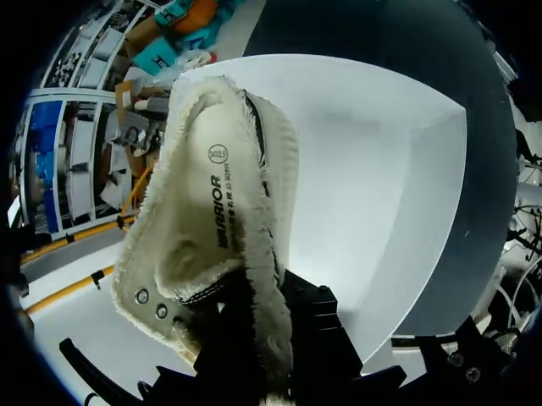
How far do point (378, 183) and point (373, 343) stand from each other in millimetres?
226

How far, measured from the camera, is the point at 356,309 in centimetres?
27.5

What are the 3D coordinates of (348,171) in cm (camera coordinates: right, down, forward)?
(10.4, -5.3, 24.1)

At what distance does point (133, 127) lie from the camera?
922mm

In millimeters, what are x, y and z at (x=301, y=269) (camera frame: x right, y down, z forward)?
(44, 105, 294)

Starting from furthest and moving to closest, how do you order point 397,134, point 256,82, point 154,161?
1. point 154,161
2. point 397,134
3. point 256,82

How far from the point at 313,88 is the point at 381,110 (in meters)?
0.115

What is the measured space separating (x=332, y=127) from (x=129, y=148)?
1.769 metres

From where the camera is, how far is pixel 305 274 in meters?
0.293

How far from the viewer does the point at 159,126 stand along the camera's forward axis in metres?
1.046

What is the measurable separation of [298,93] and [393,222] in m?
0.229

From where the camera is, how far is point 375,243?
9.76 inches

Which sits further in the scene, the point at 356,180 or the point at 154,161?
the point at 154,161

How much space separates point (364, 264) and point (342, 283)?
0.052 metres

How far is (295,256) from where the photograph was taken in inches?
11.46

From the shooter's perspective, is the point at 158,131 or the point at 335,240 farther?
the point at 158,131

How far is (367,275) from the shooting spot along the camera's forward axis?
0.260m

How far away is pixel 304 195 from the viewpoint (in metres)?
0.267

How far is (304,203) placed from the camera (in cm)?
27.0

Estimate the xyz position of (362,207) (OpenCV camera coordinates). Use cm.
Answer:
(12.8, -0.1, 24.4)

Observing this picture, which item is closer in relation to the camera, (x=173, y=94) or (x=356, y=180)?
(x=173, y=94)

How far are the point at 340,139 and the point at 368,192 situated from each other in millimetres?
87

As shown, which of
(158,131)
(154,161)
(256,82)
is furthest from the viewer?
(154,161)
